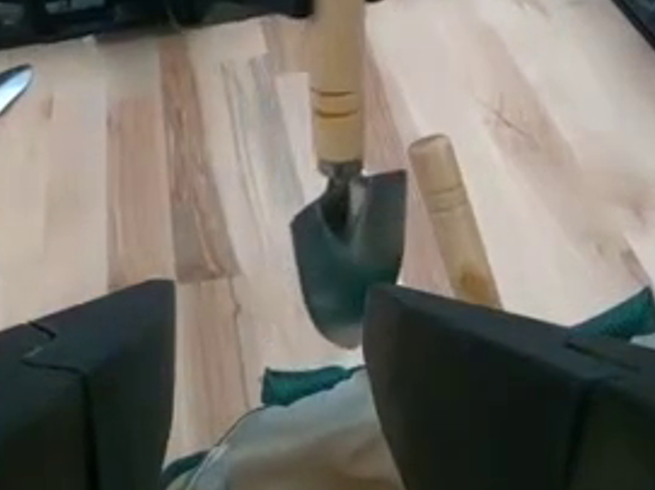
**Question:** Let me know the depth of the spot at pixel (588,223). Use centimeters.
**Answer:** 49

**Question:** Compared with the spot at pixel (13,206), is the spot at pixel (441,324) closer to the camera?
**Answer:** yes

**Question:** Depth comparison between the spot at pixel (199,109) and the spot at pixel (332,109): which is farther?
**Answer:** spot at pixel (199,109)

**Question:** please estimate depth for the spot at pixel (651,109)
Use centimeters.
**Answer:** 55

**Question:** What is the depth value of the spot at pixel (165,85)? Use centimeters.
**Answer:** 60

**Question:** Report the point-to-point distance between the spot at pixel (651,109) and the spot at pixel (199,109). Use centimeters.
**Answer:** 31

